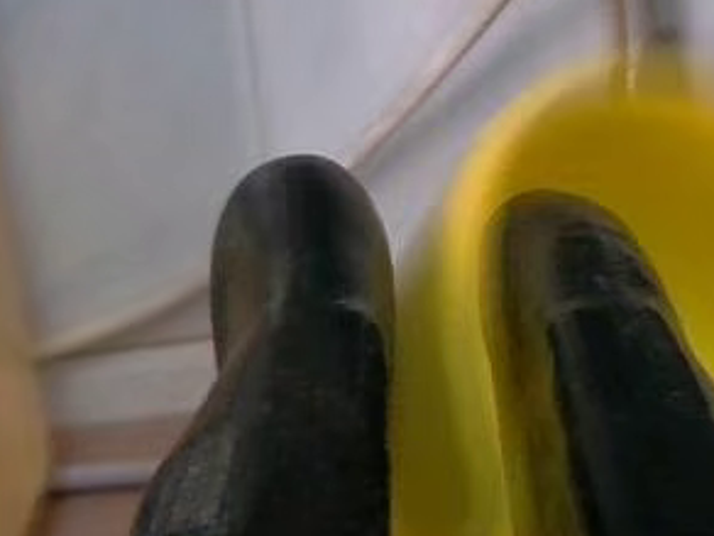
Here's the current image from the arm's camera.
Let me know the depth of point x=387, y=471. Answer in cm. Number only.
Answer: 6.5
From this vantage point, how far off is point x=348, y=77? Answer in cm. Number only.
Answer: 43.0
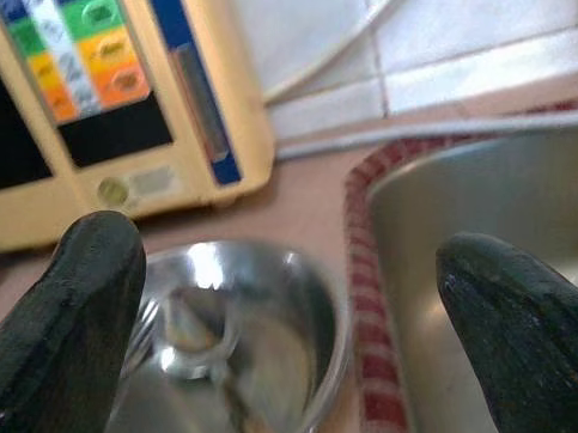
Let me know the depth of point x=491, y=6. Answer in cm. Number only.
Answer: 40.5
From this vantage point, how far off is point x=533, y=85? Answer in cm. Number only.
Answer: 41.9
